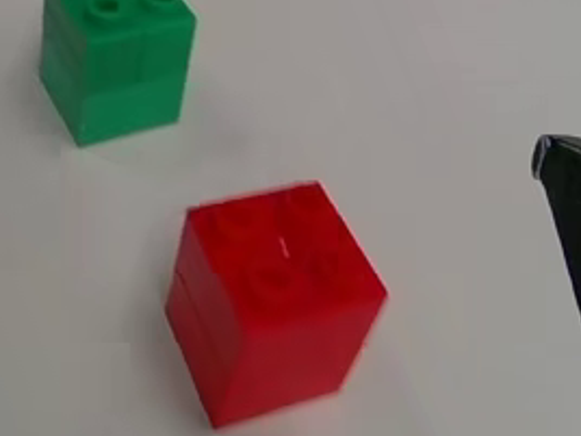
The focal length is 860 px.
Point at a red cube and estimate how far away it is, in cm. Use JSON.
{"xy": [276, 302], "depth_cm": 16.3}
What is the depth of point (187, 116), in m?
0.252
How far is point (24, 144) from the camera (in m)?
0.234
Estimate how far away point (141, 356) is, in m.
0.191
